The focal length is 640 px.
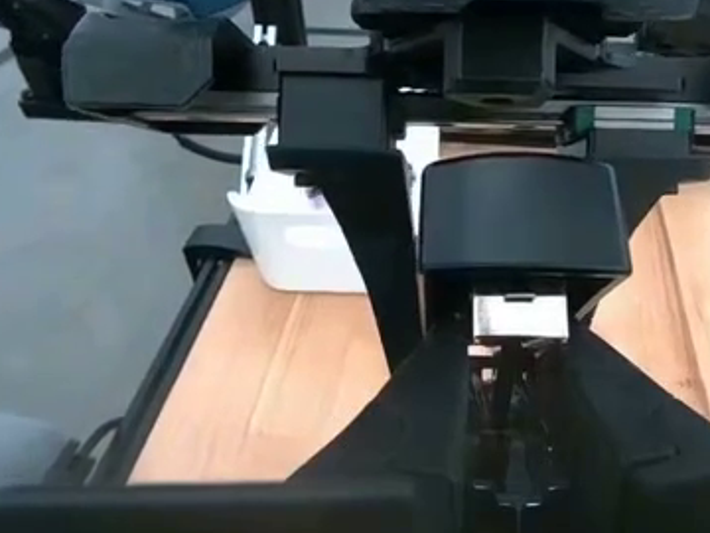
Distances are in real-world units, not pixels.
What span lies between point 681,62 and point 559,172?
0.225 ft

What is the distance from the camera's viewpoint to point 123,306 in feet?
5.415

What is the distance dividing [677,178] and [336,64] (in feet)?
0.252

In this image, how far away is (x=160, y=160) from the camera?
6.945 ft

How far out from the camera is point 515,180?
9.5 cm

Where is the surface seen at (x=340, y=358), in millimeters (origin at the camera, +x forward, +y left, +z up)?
(432, 8, -60)

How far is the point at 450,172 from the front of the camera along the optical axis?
0.098 m

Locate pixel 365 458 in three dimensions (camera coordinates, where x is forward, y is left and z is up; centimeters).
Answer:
(6.2, -0.1, -1.8)

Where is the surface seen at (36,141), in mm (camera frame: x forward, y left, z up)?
(2265, 1052, 423)

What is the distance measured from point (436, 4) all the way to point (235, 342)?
38.2cm

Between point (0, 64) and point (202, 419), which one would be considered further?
point (0, 64)

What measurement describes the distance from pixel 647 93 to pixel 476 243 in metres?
0.073

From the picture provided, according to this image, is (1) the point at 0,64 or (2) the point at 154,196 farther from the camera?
(1) the point at 0,64

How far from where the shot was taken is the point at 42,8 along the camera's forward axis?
0.574 m

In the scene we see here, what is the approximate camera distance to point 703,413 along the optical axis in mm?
373

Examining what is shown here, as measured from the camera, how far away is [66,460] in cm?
35.4

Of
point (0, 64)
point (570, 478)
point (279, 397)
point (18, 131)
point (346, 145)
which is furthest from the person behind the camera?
point (0, 64)

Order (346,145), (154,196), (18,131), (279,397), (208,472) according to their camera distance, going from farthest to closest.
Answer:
(18,131), (154,196), (279,397), (208,472), (346,145)

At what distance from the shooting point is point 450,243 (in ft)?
0.303

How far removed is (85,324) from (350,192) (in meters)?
1.619

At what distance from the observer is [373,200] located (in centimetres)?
14.3

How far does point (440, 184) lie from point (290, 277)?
0.372 meters
